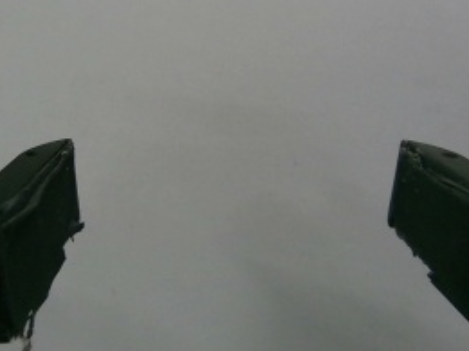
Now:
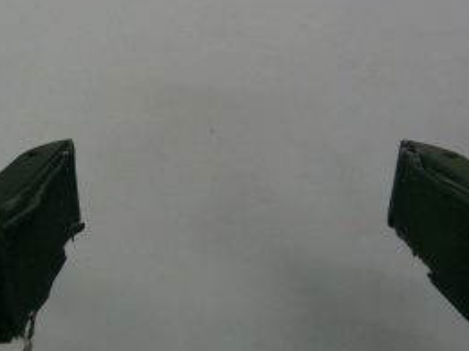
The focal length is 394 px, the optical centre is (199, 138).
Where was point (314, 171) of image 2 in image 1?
hidden
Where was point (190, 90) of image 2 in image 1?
[272, 121]
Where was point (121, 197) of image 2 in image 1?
[205, 221]
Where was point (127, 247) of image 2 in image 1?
[211, 271]
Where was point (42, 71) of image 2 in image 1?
[129, 89]
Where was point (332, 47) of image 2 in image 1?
[417, 89]
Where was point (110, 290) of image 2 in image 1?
[195, 312]
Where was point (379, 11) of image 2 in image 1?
[466, 55]
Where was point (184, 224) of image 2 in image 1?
[267, 254]
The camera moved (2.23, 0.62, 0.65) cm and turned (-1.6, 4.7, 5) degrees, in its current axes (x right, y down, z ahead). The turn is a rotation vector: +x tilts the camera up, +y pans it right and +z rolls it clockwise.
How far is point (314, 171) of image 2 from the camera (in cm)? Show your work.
Same point in image 1: hidden, so can't triangulate
Depth by eye ≈ 15.3 cm
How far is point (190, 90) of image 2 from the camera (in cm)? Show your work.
Same point in image 1: (272, 121)
Lens distortion: small
Without the rotation = (272, 121) rotated by (1.6, -4.7, -5) degrees = (237, 105)
Disparity in x = 237 - 190 = 47 px
Pixels from centre = 237 - 199 = 38 px
Depth = (focal length × move right - pixels from centre × move ahead) / disparity = (394 × 2.23 - 38 × 0.65) / 47 = (878.62 - 24.7) / 47 = 853.92 / 47 = 18.2 cm
